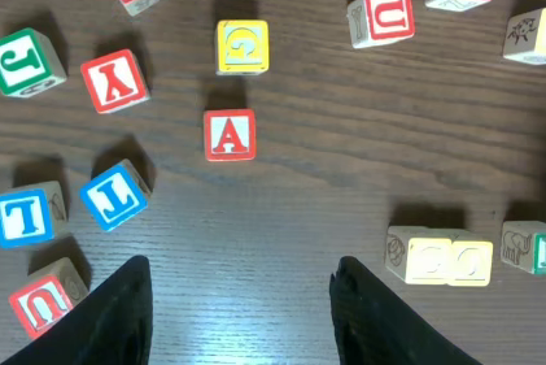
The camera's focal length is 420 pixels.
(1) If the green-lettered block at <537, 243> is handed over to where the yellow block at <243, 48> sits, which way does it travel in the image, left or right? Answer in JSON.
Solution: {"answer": "left"}
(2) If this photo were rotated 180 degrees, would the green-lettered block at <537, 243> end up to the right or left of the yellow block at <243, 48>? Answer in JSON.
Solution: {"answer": "left"}
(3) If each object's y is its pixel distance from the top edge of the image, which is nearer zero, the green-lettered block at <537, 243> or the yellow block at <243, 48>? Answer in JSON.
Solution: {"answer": "the yellow block"}
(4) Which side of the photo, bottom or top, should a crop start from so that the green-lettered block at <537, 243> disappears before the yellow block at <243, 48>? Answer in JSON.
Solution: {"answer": "bottom"}
